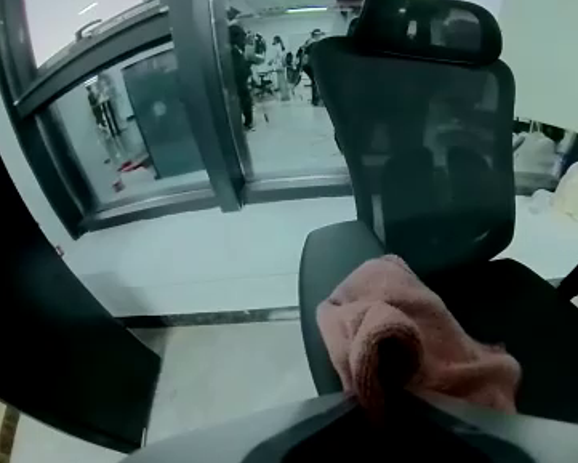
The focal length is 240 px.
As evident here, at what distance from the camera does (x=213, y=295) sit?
0.993m

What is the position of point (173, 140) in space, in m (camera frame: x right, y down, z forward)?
(-0.463, -0.358, 0.978)

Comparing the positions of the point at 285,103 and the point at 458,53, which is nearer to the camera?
the point at 458,53

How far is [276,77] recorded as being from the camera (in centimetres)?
81.8

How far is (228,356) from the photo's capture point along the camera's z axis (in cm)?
92.7

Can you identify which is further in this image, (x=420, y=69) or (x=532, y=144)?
(x=532, y=144)

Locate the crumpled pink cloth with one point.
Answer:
(426,345)

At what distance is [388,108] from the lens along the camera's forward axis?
47.5 cm

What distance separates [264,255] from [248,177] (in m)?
0.335

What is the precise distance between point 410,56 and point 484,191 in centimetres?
36.8

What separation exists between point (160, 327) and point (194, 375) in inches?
12.97

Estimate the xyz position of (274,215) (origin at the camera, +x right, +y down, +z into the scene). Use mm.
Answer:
(-53, -59, 926)

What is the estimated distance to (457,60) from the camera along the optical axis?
0.431 meters

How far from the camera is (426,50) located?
0.436 metres

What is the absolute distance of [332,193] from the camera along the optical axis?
925 millimetres

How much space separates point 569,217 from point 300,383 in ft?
4.425

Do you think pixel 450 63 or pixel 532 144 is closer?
pixel 450 63

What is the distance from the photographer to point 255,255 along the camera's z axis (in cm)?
91.9
